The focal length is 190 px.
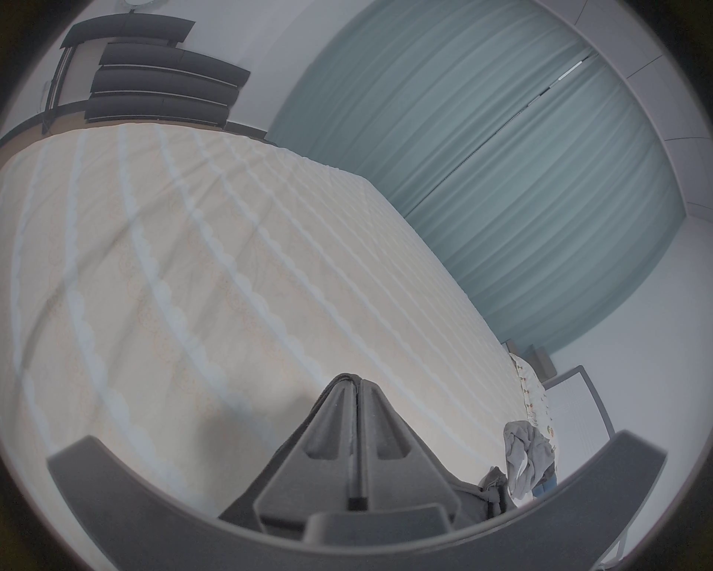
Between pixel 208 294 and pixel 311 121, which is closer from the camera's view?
pixel 208 294

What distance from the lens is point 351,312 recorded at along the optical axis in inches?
10.76

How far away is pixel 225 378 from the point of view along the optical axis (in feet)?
0.408

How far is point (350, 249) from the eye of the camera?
381 mm

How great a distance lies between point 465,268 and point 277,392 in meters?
1.417

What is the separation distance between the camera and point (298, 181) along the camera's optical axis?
418 millimetres

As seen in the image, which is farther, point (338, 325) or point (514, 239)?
point (514, 239)

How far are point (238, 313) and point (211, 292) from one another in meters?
0.033

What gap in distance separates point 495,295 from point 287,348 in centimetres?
151.5

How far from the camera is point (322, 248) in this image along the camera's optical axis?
0.320m

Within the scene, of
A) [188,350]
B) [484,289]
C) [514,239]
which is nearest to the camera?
[188,350]

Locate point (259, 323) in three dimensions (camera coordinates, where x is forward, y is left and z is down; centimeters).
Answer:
(17.3, 9.3, 3.7)

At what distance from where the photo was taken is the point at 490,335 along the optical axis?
35.76 inches

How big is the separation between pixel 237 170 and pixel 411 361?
452mm

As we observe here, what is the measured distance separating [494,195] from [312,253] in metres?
1.324

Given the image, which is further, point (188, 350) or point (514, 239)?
point (514, 239)

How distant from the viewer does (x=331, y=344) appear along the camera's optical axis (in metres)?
0.216

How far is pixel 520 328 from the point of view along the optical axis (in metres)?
1.249

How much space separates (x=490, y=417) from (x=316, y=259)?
1.864ft

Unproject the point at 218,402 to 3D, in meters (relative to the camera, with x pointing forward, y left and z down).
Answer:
(0.111, 0.102, 0.088)

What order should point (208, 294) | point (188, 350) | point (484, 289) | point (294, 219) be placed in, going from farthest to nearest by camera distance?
1. point (484, 289)
2. point (294, 219)
3. point (208, 294)
4. point (188, 350)

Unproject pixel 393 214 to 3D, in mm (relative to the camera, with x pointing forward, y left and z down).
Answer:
(908, -185, -351)

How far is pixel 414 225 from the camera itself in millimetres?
1306
